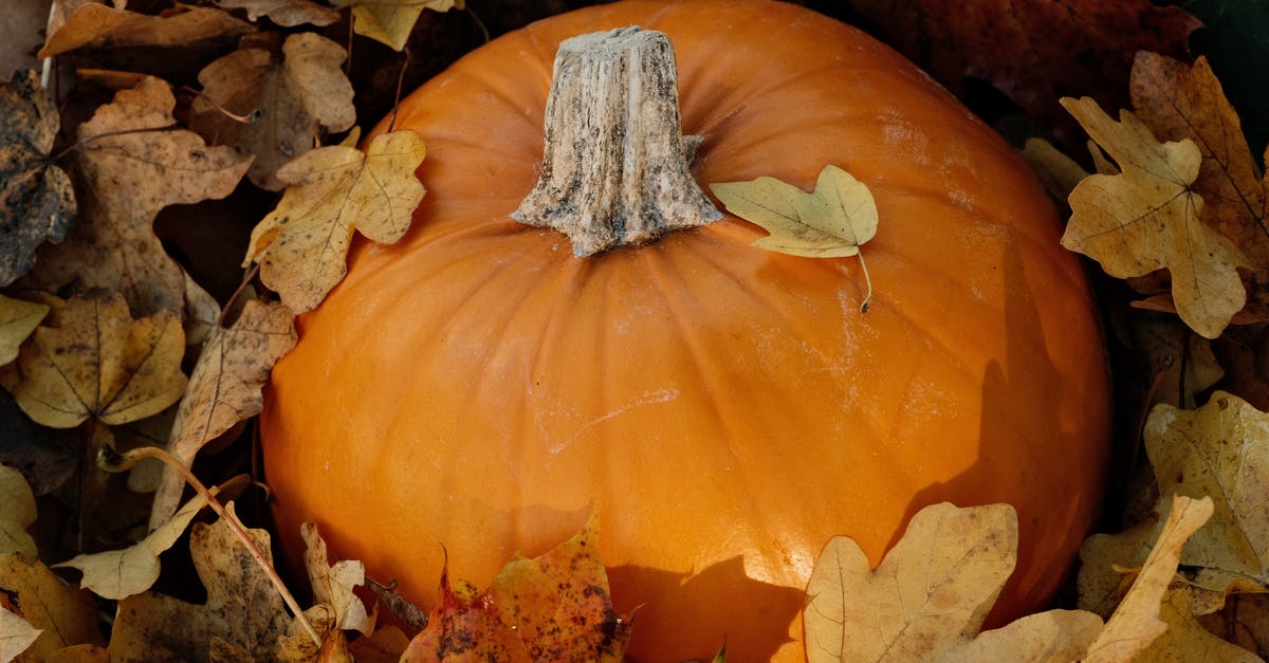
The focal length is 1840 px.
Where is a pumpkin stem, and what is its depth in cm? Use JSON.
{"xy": [615, 146], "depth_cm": 60.7}
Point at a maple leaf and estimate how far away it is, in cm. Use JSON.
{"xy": [1154, 220], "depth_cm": 62.4}
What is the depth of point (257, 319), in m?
0.640
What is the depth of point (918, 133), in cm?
62.3
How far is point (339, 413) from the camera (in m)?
0.607
